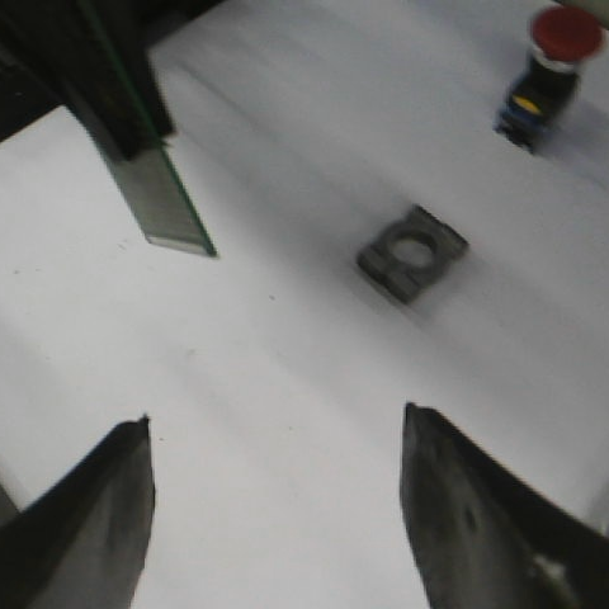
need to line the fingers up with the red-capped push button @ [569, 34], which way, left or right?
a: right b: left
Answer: a
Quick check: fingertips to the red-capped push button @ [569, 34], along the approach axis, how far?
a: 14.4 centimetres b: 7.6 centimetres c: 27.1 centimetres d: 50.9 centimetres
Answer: c
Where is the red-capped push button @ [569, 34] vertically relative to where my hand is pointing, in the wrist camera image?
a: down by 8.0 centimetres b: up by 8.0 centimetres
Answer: b
